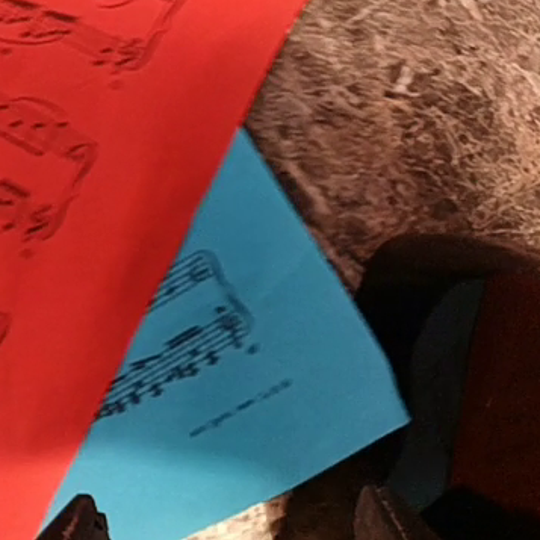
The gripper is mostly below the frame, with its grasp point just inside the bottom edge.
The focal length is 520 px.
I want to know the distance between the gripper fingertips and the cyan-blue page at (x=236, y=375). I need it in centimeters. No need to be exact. 4 cm
